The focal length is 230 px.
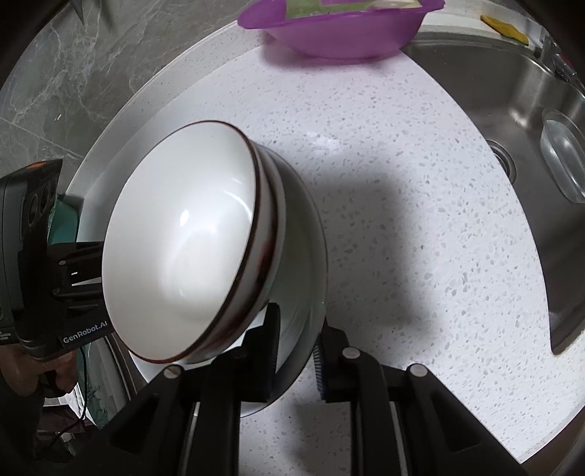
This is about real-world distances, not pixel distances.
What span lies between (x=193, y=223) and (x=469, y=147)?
23.1 cm

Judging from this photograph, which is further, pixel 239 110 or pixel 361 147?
pixel 239 110

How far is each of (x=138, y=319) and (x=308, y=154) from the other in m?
0.176

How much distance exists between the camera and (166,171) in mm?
126

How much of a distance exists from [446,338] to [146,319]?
0.635 feet

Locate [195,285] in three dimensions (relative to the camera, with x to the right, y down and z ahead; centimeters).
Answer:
(-7.1, 2.3, 15.2)

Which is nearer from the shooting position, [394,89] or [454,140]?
[454,140]

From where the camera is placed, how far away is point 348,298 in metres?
0.143

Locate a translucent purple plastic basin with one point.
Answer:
(329, 33)

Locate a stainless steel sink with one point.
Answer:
(512,109)

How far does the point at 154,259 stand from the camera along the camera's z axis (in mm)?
140

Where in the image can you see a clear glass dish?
(563, 161)

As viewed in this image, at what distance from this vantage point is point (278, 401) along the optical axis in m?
0.146

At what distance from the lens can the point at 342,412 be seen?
0.127 m

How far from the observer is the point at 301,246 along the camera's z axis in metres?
0.108

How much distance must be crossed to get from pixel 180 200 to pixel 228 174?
0.044 m

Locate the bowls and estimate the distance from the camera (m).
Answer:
(182, 238), 0.155 m

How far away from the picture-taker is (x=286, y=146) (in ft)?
0.594

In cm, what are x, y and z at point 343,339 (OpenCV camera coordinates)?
(2.3, 3.9, 9.4)

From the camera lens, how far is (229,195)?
144mm

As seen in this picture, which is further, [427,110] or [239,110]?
[239,110]
